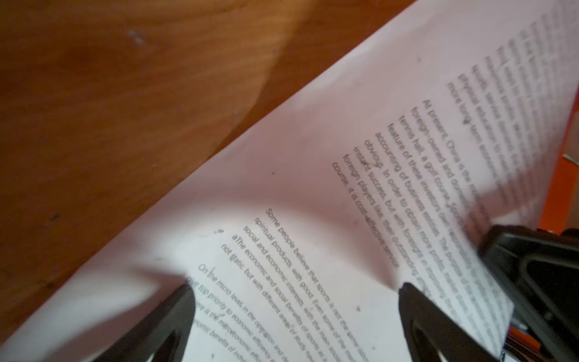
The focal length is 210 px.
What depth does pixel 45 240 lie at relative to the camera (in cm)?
6.3

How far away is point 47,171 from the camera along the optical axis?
60 millimetres

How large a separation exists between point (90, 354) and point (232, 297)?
0.157ft

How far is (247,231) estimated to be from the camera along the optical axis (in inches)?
3.48

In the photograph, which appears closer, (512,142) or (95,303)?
(95,303)

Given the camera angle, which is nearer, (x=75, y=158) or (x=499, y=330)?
(x=75, y=158)

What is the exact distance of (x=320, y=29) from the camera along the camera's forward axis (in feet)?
0.302

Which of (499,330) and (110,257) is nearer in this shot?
(110,257)

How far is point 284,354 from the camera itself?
0.113 m

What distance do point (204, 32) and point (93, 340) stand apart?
10.6cm

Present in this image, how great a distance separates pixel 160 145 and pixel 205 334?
76mm

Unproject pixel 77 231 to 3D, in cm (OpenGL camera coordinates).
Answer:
(-6.5, -1.4, -6.6)

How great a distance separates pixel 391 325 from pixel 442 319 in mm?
58

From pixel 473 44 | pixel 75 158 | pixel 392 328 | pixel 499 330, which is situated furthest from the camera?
pixel 499 330

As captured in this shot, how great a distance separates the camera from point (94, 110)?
62 millimetres

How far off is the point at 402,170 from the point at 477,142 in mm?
37

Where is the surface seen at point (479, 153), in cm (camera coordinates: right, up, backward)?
(8.7, 1.2, -9.5)

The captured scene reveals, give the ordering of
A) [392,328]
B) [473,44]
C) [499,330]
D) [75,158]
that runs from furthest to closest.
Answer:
1. [499,330]
2. [392,328]
3. [473,44]
4. [75,158]

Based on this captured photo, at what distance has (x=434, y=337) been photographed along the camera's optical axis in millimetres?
75

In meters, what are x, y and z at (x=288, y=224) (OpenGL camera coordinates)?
(0.000, -0.018, -0.095)

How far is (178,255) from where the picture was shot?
80 millimetres

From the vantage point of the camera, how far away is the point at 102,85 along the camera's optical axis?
6.1 centimetres
